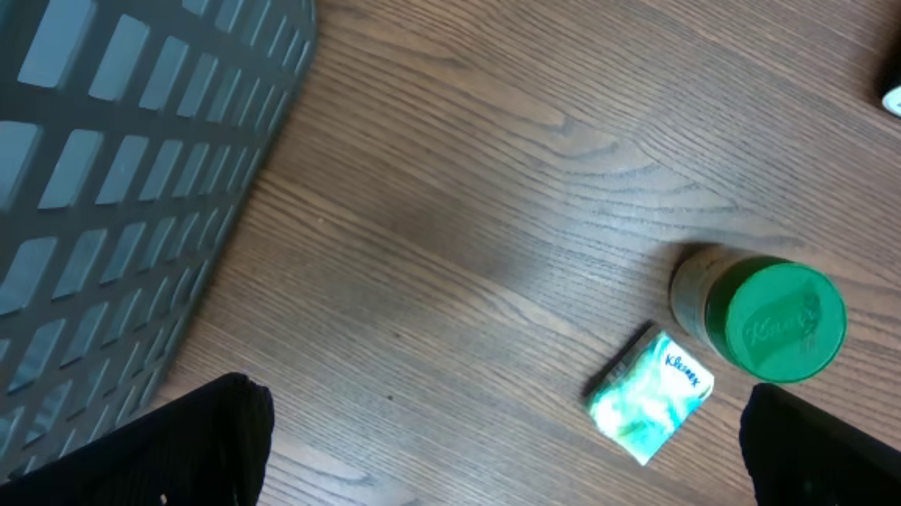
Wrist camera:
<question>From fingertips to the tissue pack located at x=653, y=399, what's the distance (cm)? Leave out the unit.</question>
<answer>25.8</answer>
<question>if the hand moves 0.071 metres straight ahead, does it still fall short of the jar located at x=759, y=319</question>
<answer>Yes.</answer>
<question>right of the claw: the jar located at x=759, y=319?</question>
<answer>Yes.</answer>
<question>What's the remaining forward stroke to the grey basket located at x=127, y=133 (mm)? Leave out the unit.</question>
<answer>93</answer>
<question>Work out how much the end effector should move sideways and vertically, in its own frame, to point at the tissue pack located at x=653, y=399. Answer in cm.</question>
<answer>right 9.8, then down 16.8</answer>
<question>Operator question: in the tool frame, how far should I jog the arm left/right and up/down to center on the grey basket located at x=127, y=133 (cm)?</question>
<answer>left 12.4, then up 2.7</answer>
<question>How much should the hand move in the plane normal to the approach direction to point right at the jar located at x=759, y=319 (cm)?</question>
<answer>right 13.6, then down 8.8</answer>
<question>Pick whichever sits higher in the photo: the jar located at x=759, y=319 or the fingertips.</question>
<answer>The jar located at x=759, y=319.</answer>
